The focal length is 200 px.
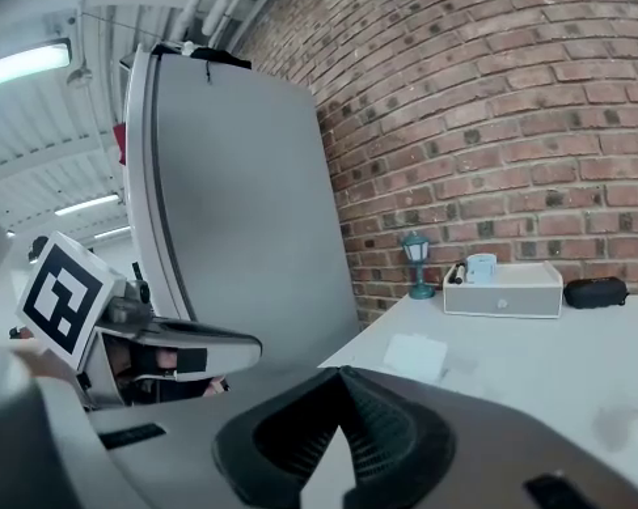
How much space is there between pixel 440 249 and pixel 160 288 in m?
0.66

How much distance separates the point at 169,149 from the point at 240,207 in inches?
7.66

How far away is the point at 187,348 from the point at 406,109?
682 mm

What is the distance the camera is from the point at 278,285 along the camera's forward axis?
492 mm

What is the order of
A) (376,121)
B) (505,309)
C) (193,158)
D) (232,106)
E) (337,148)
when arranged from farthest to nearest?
(337,148) > (376,121) > (232,106) > (193,158) > (505,309)

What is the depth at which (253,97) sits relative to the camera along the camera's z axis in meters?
0.47

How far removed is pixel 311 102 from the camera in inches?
24.10

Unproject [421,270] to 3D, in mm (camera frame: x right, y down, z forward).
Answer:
(284, 41, 507)

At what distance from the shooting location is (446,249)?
48.4 cm

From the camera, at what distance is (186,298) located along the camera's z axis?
13.77 inches

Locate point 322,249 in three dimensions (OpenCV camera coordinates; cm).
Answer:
(1.2, -1.6, 60.6)

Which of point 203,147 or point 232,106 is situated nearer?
point 203,147

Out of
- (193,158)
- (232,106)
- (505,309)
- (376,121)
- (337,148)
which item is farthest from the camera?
(337,148)

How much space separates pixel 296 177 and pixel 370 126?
0.29 m

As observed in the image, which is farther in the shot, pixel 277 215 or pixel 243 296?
pixel 277 215

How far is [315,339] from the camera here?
556 mm

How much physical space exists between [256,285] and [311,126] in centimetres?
53.4

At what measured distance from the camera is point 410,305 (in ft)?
1.57

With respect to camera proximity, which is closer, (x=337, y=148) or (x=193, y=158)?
(x=193, y=158)

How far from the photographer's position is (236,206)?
0.43 metres

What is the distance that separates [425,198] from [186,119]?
61.5 cm

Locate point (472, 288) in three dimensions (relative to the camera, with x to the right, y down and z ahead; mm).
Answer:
(309, 65, 330)

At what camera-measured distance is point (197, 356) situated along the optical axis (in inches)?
4.81
